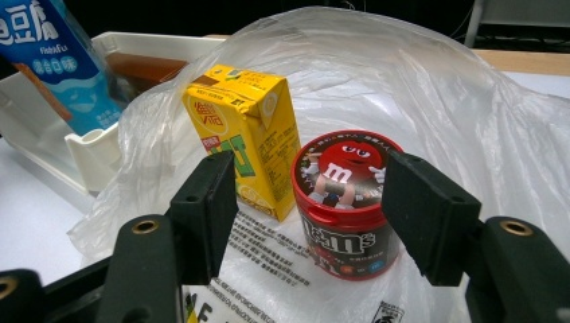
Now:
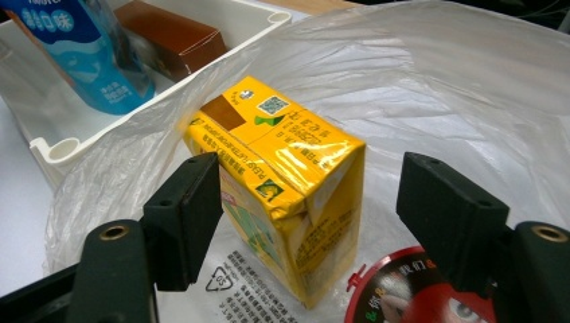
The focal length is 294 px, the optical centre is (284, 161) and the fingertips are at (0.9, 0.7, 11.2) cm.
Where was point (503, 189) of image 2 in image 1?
[398, 130]
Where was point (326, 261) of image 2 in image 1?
[282, 169]
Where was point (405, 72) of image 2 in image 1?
[313, 55]
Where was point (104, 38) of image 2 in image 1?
[101, 74]
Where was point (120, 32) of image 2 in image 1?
[110, 73]
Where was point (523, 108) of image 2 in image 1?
[379, 62]
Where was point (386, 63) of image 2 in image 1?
[300, 51]
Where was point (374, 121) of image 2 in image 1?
[305, 97]
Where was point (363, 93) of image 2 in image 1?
[293, 76]
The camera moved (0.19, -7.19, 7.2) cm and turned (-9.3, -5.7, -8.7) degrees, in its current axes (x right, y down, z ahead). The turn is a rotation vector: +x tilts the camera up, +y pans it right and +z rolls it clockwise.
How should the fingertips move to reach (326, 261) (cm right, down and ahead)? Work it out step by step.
In image 1: (282, 169)
Lens distortion: small
With the camera's turn undone = (282, 169) rotated by (9.3, 5.7, 8.7) degrees = (314, 123)
Shift in y = 123 - 261 = -138 px
Pixels from centre = 123 - 161 = -38 px
Depth = (focal length * move down - pixels from centre * move ahead) / shift = (294 * (-7.19) - (-38) * 7.2) / (-138) = (-2113.86 - (-273.6)) / (-138) = -1840.26 / (-138) = 13.3 cm
Right of the camera = (x - centre x) * depth / focal length = (326 - 284) * 13.3 / 294 = 1.9 cm
Down from the camera = (y - centre y) * depth / focal length = (261 - 161) * 13.3 / 294 = 4.5 cm
Offset = (right, down, depth) - fingertips = (1.9, 4.5, 13.3) - (0.9, 0.7, 11.2) = (1.0, 3.8, 2.1) cm
If I closed now, would that point be between the fingertips? no
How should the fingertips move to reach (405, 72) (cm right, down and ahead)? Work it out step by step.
In image 1: (313, 55)
Lens distortion: small
With the camera's turn undone = (313, 55) rotated by (9.3, 5.7, 8.7) degrees = (367, 3)
Shift in y = 3 - 72 = -69 px
Pixels from centre = 3 - 161 = -158 px
Depth = (focal length * move down - pixels from centre * move ahead) / shift = (294 * (-7.19) - (-158) * 7.2) / (-69) = (-2113.86 - (-1137.6)) / (-69) = -976.26 / (-69) = 14.1 cm
Right of the camera = (x - centre x) * depth / focal length = (405 - 284) * 14.1 / 294 = 5.8 cm
Down from the camera = (y - centre y) * depth / focal length = (72 - 161) * 14.1 / 294 = -4.3 cm
Offset = (right, down, depth) - fingertips = (5.8, -4.3, 14.1) - (0.9, 0.7, 11.2) = (4.9, -5.0, 2.9) cm
If I closed now, would that point be between the fingertips? no
